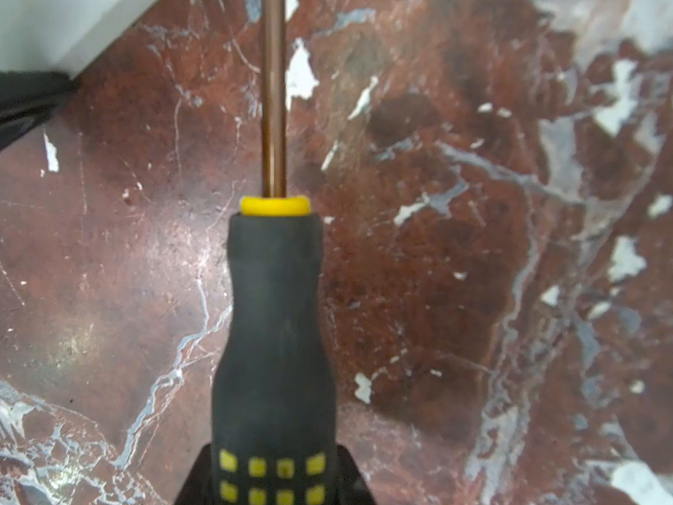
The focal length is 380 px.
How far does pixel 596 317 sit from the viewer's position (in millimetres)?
100

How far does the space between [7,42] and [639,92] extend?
0.141m

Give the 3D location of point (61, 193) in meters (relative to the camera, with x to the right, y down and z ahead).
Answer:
(-0.090, -0.018, 0.110)

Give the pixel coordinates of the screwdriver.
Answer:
(272, 314)

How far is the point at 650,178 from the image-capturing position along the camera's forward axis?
9.1cm

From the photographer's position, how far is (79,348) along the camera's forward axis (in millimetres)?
127

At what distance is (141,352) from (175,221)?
4.8 centimetres

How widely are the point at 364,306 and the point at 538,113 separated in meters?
0.057

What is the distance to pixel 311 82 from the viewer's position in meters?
0.092

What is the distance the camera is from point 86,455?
0.467ft

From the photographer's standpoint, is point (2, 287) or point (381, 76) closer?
point (381, 76)

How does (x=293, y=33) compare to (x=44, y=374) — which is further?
(x=44, y=374)

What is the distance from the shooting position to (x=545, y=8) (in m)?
0.084

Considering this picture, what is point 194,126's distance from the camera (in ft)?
0.323

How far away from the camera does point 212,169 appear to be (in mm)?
101

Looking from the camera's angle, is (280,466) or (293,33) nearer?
(280,466)

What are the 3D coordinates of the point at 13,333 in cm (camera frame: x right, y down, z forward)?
(-12.8, 3.0, 13.0)

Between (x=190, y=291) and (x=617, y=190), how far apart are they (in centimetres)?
10.9
